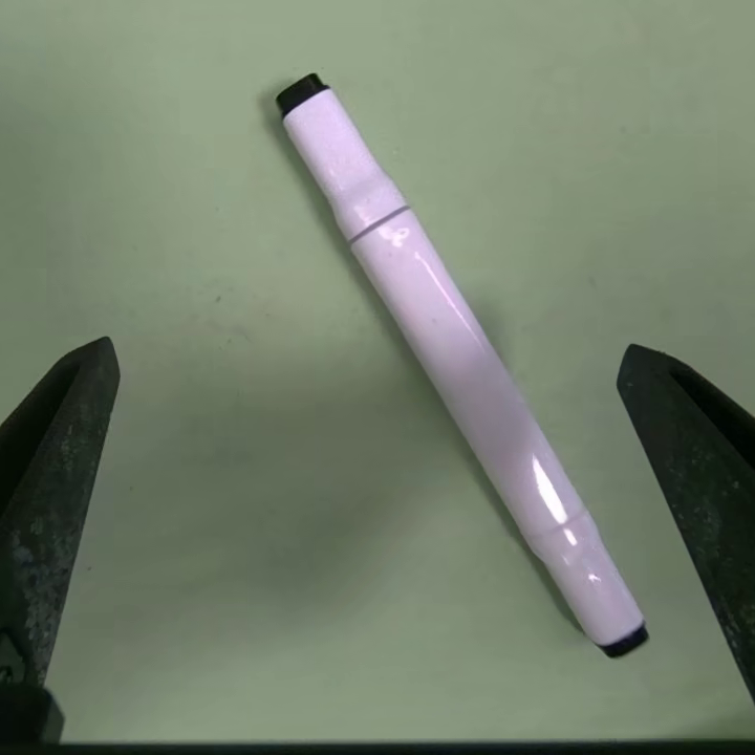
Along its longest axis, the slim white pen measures 15 centimeters.
